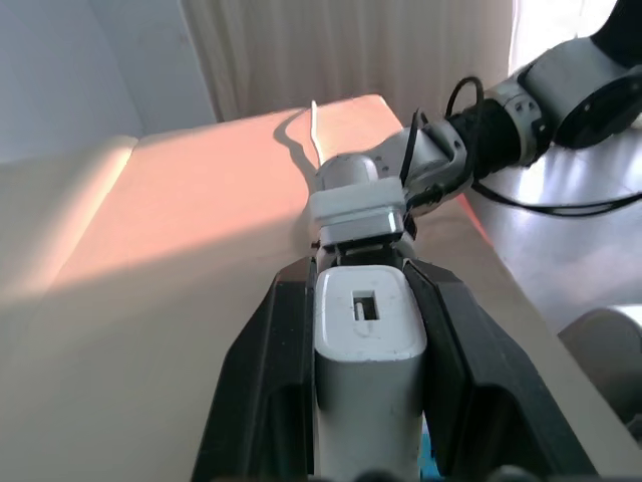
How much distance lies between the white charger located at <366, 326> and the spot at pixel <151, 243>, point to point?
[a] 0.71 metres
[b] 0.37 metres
[b]
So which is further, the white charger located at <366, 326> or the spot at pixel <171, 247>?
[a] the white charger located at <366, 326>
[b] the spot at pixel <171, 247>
[b]
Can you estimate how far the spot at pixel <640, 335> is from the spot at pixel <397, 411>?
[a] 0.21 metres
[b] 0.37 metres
[b]
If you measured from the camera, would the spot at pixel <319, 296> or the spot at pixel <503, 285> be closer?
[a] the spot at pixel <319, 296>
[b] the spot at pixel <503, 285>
[a]
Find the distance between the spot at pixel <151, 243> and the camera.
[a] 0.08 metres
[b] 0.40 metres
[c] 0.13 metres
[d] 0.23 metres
[b]
